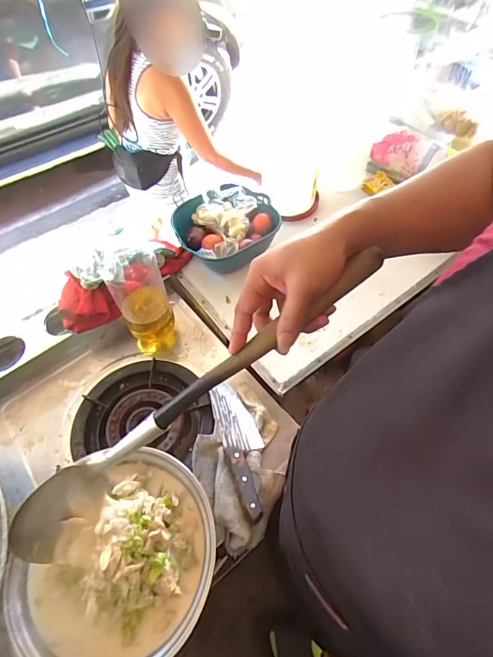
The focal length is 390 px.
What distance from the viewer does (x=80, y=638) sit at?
534mm

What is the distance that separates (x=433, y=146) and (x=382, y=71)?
1.108 ft

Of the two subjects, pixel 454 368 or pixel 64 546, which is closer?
pixel 454 368

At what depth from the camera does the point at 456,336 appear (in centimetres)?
24.7

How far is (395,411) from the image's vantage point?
0.984ft

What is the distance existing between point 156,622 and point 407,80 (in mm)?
1375

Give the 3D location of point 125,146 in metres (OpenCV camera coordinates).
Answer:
(-0.471, -0.706, 1.514)

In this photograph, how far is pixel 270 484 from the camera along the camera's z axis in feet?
2.120

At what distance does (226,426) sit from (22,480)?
366 mm

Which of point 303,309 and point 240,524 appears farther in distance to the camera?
point 240,524

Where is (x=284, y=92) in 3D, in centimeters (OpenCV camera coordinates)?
(11.2, -69.9, 113.8)

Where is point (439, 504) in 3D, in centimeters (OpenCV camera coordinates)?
(11.7, 10.7, 23.7)

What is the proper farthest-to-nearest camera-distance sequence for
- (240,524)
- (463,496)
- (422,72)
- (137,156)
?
1. (137,156)
2. (422,72)
3. (240,524)
4. (463,496)

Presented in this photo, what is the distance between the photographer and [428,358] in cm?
26.7

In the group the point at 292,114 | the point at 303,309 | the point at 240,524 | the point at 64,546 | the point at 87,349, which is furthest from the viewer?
the point at 292,114

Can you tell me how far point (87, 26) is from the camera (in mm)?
2182

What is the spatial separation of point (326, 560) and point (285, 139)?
1.344 meters

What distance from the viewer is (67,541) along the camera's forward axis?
51.8cm

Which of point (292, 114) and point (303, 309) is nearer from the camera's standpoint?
point (303, 309)

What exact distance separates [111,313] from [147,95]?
34.63 inches

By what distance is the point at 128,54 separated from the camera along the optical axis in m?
1.208

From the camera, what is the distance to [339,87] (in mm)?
1066

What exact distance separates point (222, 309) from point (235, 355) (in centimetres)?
38.3
